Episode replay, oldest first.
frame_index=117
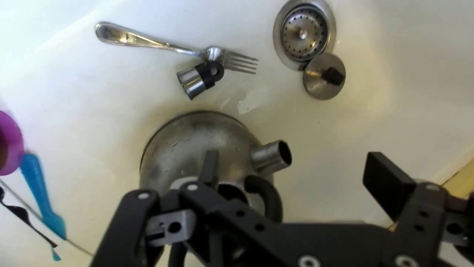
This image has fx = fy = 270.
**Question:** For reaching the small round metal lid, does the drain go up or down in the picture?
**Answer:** down

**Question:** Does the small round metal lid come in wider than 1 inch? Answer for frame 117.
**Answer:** yes

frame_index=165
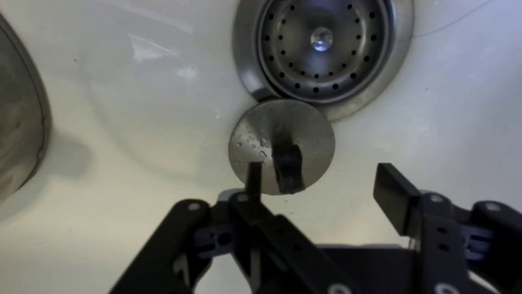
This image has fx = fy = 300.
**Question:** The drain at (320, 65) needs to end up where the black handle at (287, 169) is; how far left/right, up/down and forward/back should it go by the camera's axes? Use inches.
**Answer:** left: 0.9 inches, then down: 2.6 inches, then back: 0.5 inches

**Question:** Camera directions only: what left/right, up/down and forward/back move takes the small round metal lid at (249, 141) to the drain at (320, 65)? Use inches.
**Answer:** right: 1.8 inches, then up: 1.9 inches, then back: 0.3 inches

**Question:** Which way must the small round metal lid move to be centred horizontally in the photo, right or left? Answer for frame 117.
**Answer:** left

